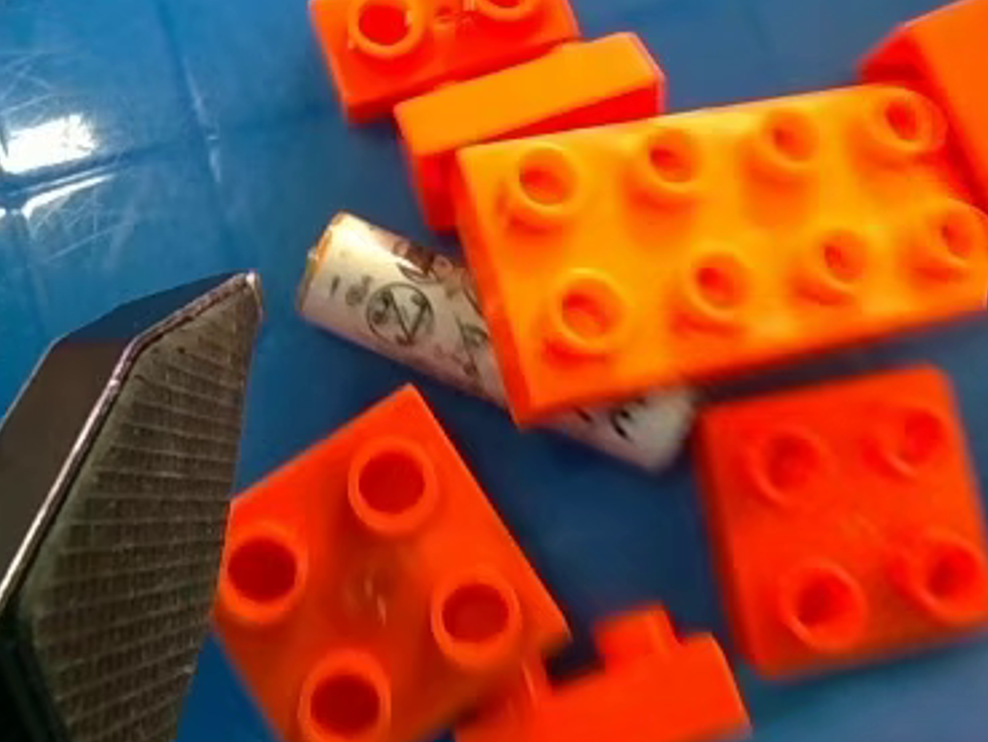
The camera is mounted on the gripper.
Query: For the shortest reach from an image edge to the long studded orange brick located at 670,250, should the arm enter from the left or right edge?
Result: right
Query: A bar sliding in from the left side of the image would reach which one last, the long studded orange brick located at 670,250 or the grey-silver battery located at 378,290?
Result: the long studded orange brick
